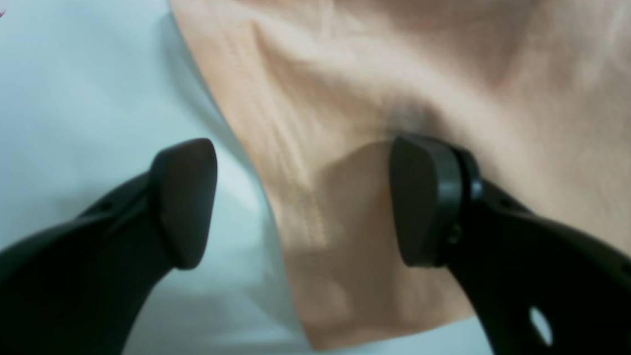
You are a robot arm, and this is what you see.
the surface at (x=127, y=112) or the surface at (x=287, y=160) farther away	The surface at (x=127, y=112)
which farther the surface at (x=47, y=198) vs the peach thin-fabric T-shirt at (x=396, y=65)	The surface at (x=47, y=198)
depth to the surface at (x=136, y=93)	5.9 in
the surface at (x=259, y=13) z distance from camera	4.9 in
the surface at (x=334, y=288) z-depth	5.4 in
the surface at (x=286, y=213) depth value	5.3 in
